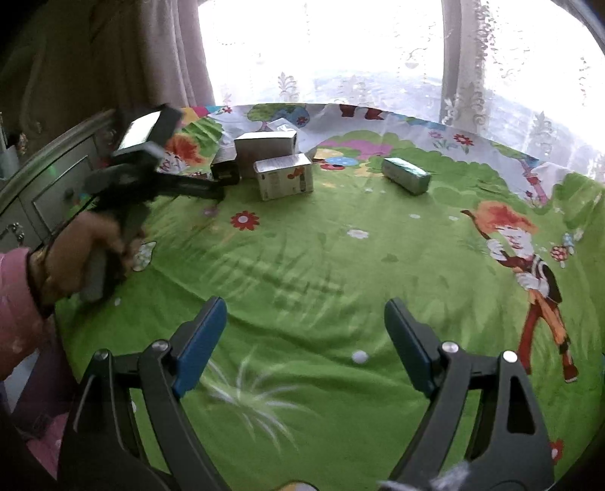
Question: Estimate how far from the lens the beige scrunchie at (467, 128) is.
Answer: This photo doesn't show any beige scrunchie.

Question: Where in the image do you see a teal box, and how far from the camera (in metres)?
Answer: (406, 175), 0.281 metres

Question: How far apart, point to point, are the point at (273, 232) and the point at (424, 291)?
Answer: 0.158 metres

